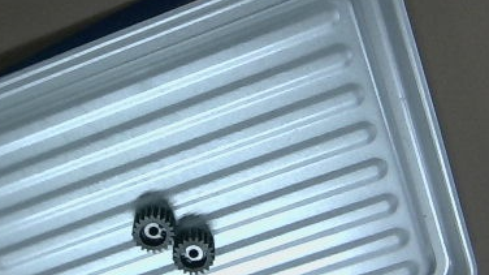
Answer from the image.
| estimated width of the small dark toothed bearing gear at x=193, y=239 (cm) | 2.0 |
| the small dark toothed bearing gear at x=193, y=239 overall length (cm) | 2.8 |
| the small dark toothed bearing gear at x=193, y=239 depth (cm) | 30.0 |
